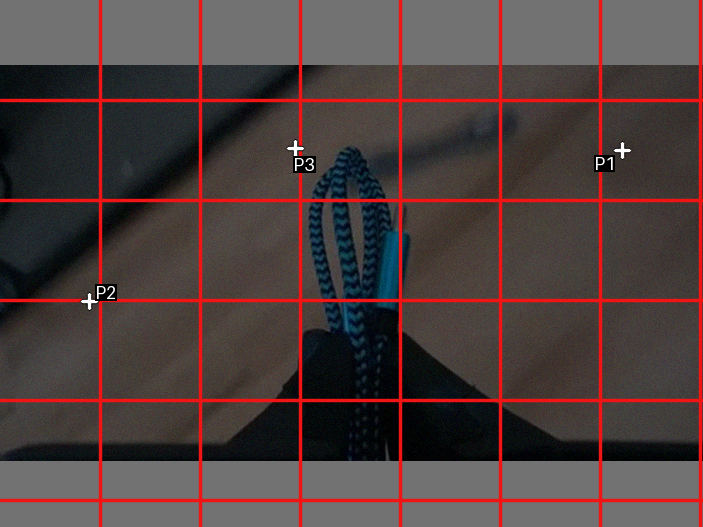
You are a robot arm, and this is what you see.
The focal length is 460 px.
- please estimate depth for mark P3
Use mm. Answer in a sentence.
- Measured from the camera, mark P3 is 463 mm away.
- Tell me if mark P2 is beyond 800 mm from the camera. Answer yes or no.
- no
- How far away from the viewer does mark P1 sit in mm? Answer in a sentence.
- The image puts mark P1 at a depth of 386 mm.
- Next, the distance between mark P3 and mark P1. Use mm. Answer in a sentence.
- Mark P1 lies at a distance from mark P3 of about 288 mm.
